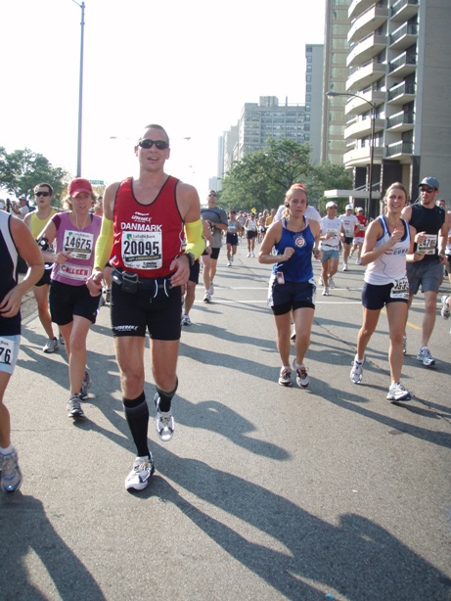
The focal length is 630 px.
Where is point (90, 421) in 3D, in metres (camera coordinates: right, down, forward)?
(-1.12, 1.00, 5.21)

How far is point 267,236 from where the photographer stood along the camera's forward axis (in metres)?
6.48

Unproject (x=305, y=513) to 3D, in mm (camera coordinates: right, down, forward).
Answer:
(458, 1214, 3576)

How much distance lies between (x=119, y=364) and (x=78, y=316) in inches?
61.5

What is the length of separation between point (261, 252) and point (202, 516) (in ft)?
11.5

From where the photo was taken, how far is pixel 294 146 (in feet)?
255

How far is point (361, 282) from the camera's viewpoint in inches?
669

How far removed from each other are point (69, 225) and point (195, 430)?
225 cm

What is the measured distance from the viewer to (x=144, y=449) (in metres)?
4.02

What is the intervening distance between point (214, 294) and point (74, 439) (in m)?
9.82

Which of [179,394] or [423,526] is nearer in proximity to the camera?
[423,526]

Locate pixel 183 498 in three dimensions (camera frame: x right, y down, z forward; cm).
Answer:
(-25, 118, 373)

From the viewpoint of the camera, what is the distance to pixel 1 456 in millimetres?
3787

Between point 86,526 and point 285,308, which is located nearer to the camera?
point 86,526

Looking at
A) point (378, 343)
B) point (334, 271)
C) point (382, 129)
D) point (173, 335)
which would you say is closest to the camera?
point (173, 335)

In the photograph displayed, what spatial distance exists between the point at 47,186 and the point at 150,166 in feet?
13.6

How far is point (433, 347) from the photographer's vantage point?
850 cm

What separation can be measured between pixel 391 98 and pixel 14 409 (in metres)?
59.0

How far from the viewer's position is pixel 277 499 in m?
3.75

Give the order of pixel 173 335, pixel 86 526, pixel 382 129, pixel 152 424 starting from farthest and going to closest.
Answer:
pixel 382 129
pixel 152 424
pixel 173 335
pixel 86 526

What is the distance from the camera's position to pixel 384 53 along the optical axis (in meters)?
60.3

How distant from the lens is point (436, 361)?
7.64 m

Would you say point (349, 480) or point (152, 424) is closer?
point (349, 480)
